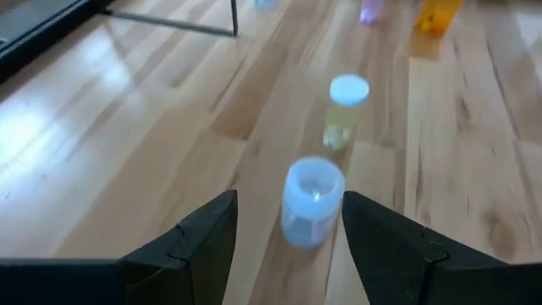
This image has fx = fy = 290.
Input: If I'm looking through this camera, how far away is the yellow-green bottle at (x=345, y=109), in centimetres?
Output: 20.3 cm
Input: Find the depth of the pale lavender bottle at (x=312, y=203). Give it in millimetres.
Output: 151 mm
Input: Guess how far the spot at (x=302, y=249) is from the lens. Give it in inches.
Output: 7.6 in
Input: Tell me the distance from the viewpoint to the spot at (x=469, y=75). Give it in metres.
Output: 0.305 m
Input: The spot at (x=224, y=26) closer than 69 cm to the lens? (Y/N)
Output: Y
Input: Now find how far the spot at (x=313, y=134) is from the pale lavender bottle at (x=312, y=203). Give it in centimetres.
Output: 11.2 cm
